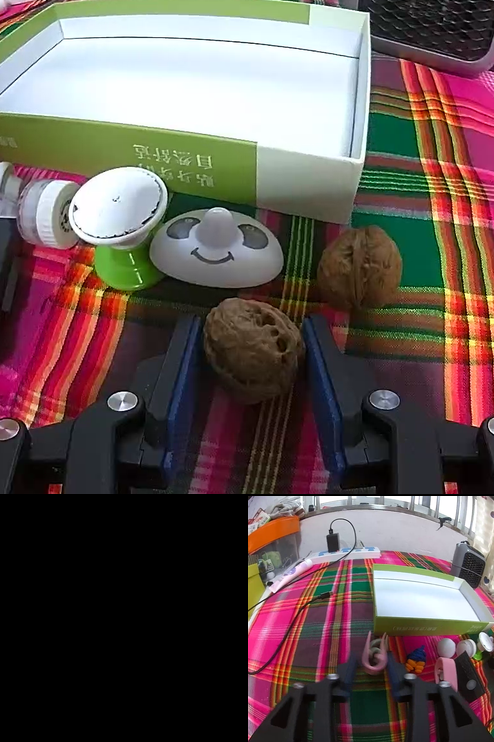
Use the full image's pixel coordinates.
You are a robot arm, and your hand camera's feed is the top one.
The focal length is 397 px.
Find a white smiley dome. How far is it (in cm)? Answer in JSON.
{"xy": [215, 248], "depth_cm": 12.4}
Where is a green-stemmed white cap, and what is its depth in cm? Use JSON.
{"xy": [121, 218], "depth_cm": 11.9}
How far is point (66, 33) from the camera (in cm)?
27.3
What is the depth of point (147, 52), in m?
0.249
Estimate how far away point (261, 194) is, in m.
0.153
